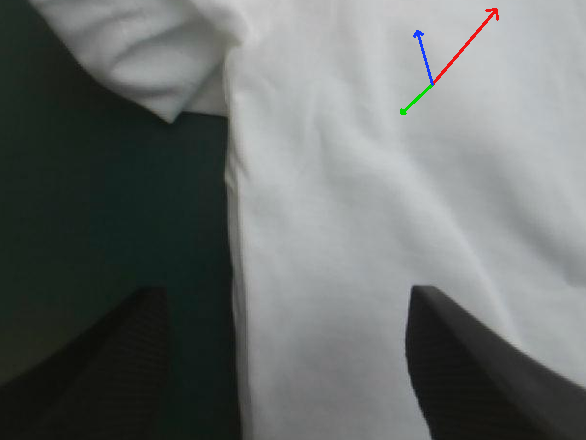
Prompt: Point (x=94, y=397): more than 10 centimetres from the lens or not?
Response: No

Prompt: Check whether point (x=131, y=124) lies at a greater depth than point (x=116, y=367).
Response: Yes

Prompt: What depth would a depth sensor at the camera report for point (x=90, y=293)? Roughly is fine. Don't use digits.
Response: Fifteen centimetres

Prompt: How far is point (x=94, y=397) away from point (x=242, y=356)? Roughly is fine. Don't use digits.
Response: Seven centimetres

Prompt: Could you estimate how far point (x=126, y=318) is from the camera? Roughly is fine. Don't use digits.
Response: Ten centimetres

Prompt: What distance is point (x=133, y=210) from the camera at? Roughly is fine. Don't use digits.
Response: Fifteen centimetres

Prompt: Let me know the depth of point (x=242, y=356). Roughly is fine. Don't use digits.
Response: Fifteen centimetres

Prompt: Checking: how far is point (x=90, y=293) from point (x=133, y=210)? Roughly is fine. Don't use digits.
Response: Three centimetres

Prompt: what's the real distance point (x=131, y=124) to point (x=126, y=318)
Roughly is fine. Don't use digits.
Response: Eight centimetres

